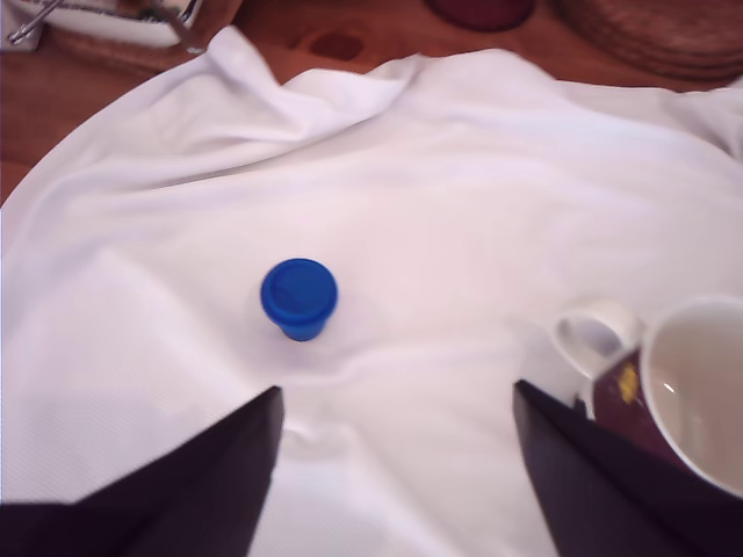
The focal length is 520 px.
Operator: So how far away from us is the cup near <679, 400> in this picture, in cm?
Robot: 28.0cm.
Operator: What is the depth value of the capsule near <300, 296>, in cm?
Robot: 26.8cm.
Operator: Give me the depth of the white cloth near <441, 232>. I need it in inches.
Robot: 13.1in.
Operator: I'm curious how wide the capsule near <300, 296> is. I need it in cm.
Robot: 4.0cm.
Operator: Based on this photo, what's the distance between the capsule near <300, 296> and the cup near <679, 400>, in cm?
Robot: 20.7cm.
